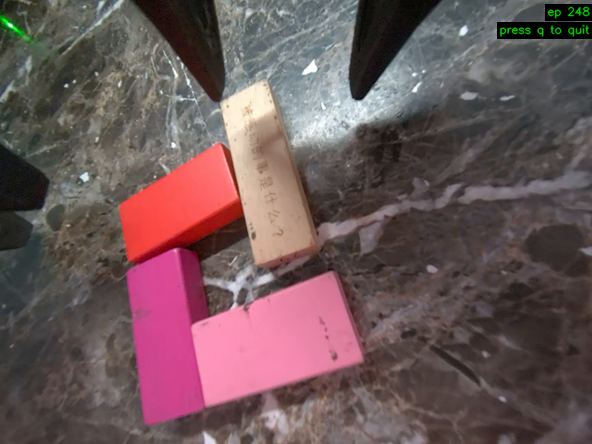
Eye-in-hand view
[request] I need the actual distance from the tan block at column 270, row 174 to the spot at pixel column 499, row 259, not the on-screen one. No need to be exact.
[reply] 9 cm
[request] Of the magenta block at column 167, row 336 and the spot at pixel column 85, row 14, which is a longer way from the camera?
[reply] The spot at pixel column 85, row 14
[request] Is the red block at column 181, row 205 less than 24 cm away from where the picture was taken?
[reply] Yes
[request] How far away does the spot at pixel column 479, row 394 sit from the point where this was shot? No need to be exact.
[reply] 8 cm
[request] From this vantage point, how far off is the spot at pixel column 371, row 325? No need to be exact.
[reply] 9 cm
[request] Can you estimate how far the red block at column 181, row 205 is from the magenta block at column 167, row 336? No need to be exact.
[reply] 5 cm
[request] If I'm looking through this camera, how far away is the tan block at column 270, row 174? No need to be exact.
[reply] 10 cm
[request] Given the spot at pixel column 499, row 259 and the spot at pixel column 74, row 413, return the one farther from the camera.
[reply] The spot at pixel column 74, row 413
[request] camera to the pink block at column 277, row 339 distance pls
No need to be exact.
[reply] 9 cm
